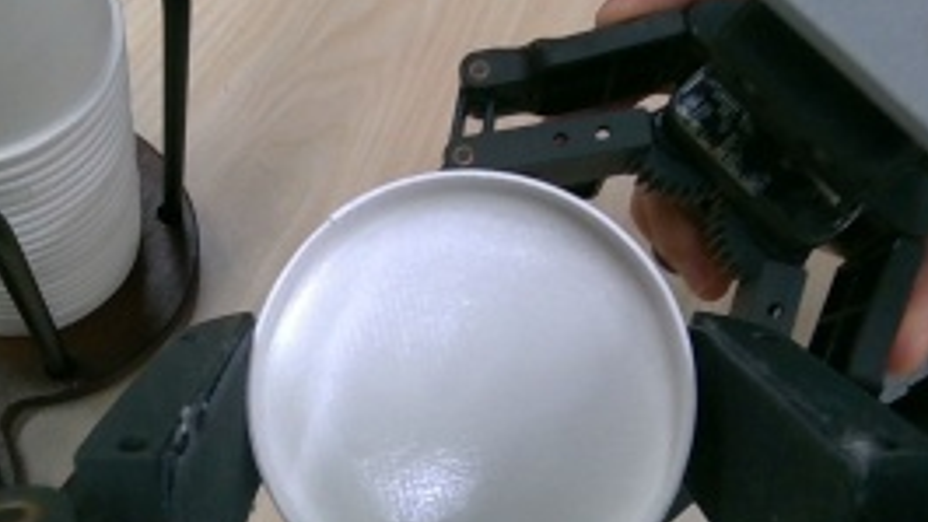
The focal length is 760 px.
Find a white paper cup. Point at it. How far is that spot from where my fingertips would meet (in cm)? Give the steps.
Where the fingertips would meet: pixel (464, 370), depth ≈ 11.4 cm
White paper cup: pixel (474, 362), depth ≈ 8.8 cm
Forward = object depth - fingertip depth = 8.8 - 11.4 = -2.6 cm
Right of the fingertips ≈ -0.1 cm
Down from the fingertips ≈ -0.2 cm
Total distance = √(forward² + right² + down²) = √((-2.6)² + (-0.1)² + (-0.2)²) = 2.6 cm
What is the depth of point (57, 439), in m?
0.242
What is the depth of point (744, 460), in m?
0.080
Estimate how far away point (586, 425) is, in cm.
8.6
